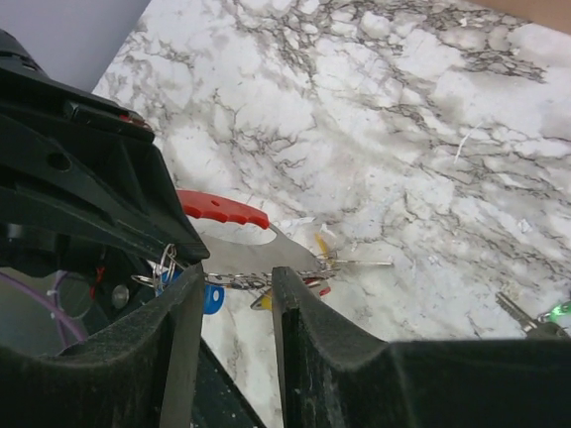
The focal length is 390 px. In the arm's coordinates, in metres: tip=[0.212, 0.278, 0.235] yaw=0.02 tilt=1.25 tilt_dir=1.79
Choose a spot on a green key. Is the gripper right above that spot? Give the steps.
Green key: at (556, 311)
Going straight down, the gripper lands at: (381, 312)
Offset right in the image ~ 0.120 m
Offset up in the image ~ -0.007 m
Image right, in the arm's axes = (cos(yaw), sin(yaw)) = (cos(0.02), sin(0.02)) = (1.000, 0.020)
Image up, in the arm's axes = (-sin(yaw), cos(yaw)) = (-0.020, 1.000)
Move = offset right * image right + offset up * image up = 0.120 * (1.000, 0.020) + (-0.007) * (-0.020, 1.000) = (0.120, -0.005) m
Goal = tip + move = (0.212, 0.278) + (0.120, -0.005) = (0.332, 0.273) m
Length of the move = sqrt(0.120**2 + (-0.005)**2) = 0.120 m
Lined up (within 0.02 m)? 0.120 >= 0.02, so no
